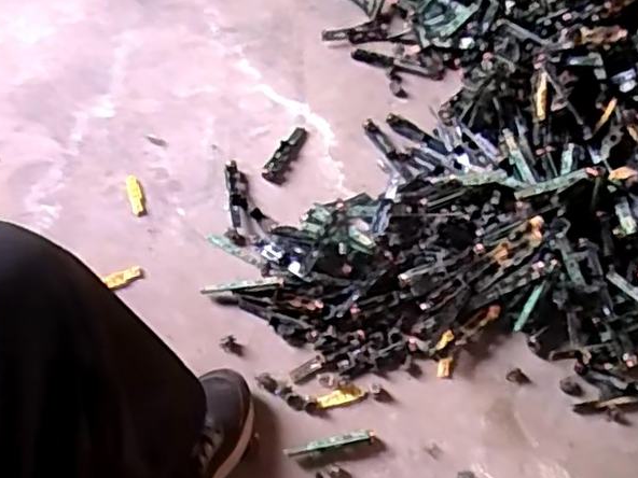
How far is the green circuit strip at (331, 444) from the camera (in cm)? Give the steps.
Edge pixels: (286, 455), (374, 435)
Real span ≈ 10.5 cm
Apparent span = √((374 − 286)² + (455 − 435)²) = 90 px
Focal length ≈ 700 px
Depth = focal length × real span / apparent span = 700 × 10.5 / 90 = 81.7 cm
